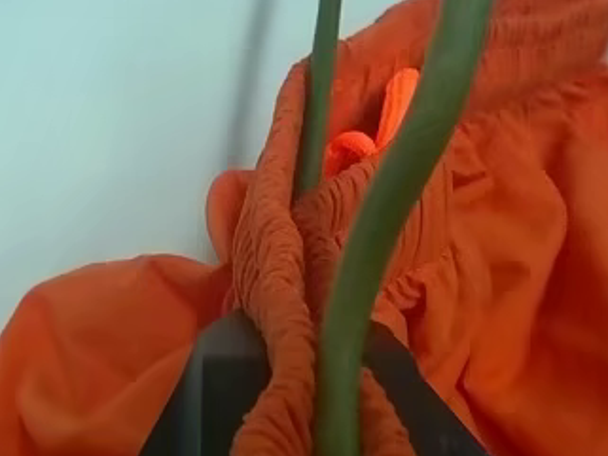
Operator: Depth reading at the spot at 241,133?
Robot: 23.5 centimetres
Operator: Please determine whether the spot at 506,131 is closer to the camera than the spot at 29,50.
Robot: Yep
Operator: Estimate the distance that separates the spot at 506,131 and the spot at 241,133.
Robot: 9.8 centimetres
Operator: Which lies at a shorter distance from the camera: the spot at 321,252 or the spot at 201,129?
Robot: The spot at 321,252
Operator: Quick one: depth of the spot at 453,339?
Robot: 12.0 centimetres
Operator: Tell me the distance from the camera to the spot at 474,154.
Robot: 15.4 centimetres
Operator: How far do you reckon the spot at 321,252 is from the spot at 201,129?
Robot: 15.7 centimetres
